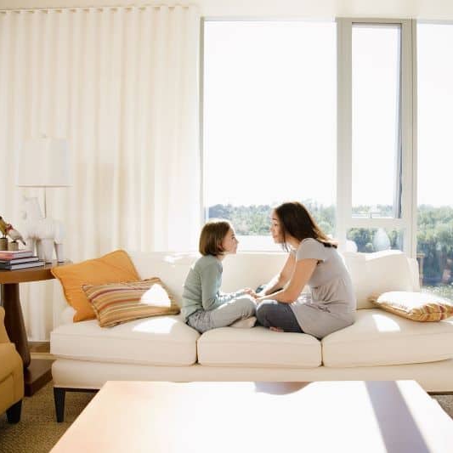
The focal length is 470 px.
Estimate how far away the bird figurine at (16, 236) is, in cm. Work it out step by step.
Opposite edges: (7, 226), (27, 244)
True size ≈ 18.1 cm
Size in the image = √((27 − 7)² + (244 − 226)²) = 27 px
Depth = focal length × true size / size in the image = 470 × 18.1 / 27 = 315.1 cm
